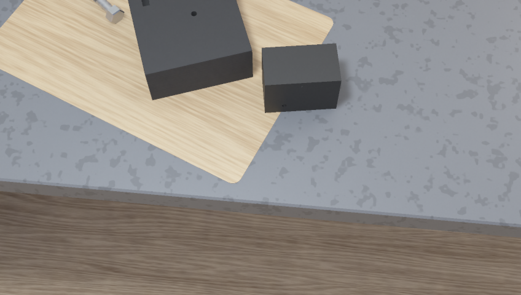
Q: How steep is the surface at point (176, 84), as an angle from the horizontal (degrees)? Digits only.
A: 90
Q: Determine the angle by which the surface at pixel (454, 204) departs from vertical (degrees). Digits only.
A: 90
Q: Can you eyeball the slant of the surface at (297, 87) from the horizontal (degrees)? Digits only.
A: 90
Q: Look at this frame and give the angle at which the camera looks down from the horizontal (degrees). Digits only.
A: 64
